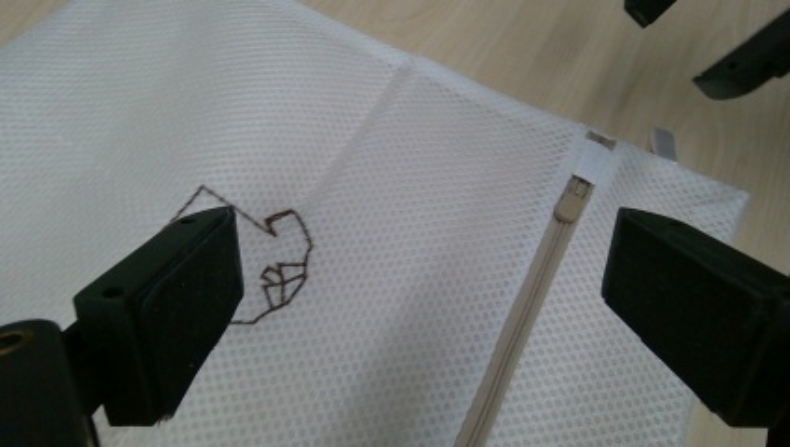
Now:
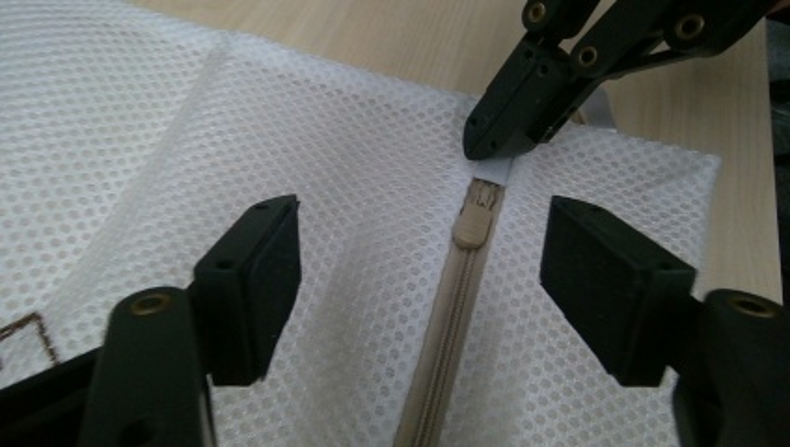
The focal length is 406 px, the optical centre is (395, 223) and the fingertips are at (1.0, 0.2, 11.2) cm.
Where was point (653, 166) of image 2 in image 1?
[700, 192]
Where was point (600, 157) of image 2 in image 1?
[664, 178]
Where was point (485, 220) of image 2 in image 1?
[577, 205]
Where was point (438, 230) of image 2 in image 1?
[541, 215]
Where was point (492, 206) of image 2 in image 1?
[583, 196]
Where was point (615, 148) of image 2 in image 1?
[675, 174]
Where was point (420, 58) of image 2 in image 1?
[536, 91]
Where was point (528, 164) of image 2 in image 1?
[611, 173]
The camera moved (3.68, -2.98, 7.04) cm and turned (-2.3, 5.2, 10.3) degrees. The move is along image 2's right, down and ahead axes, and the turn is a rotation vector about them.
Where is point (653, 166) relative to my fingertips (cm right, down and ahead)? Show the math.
Match in image 1: (700, 192)
Lens distortion: small
With the camera's turn undone = (700, 192) rotated by (2.3, -5.2, -10.3) degrees = (637, 130)
Shift in y = 130 - 166 = -36 px
Pixels from centre = 130 - 223 = -93 px
Depth = (focal length * move down - pixels from centre * move ahead) / shift = (406 * (-2.98) - (-93) * 7.04) / (-36) = (-1209.88 - (-654.72)) / (-36) = -555.16 / (-36) = 15.4 cm
Right of the camera = (x - centre x) * depth / focal length = (653 - 395) * 15.4 / 406 = 9.8 cm
Down from the camera = (y - centre y) * depth / focal length = (166 - 223) * 15.4 / 406 = -2.2 cm
From the fingertips = (right, down, depth) - fingertips = (9.8, -2.2, 15.4) - (1.0, 0.2, 11.2) = (8.8, -2.4, 4.2) cm
Between the fingers? no
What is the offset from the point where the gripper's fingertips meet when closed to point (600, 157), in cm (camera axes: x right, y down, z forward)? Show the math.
Match in image 1: (664, 178)
Lens distortion: small
With the camera's turn undone = (664, 178) rotated by (2.3, -5.2, -10.3) degrees = (603, 122)
Shift in y = 122 - 157 = -35 px
Pixels from centre = 122 - 223 = -101 px
Depth = (focal length * move down - pixels from centre * move ahead) / shift = (406 * (-2.98) - (-101) * 7.04) / (-35) = (-1209.88 - (-711.04)) / (-35) = -498.84 / (-35) = 14.3 cm
Right of the camera = (x - centre x) * depth / focal length = (600 - 395) * 14.3 / 406 = 7.2 cm
Down from the camera = (y - centre y) * depth / focal length = (157 - 223) * 14.3 / 406 = -2.3 cm
From the fingertips = (right, down, depth) - fingertips = (7.2, -2.3, 14.3) - (1.0, 0.2, 11.2) = (6.2, -2.5, 3.1) cm
Between the fingers? no
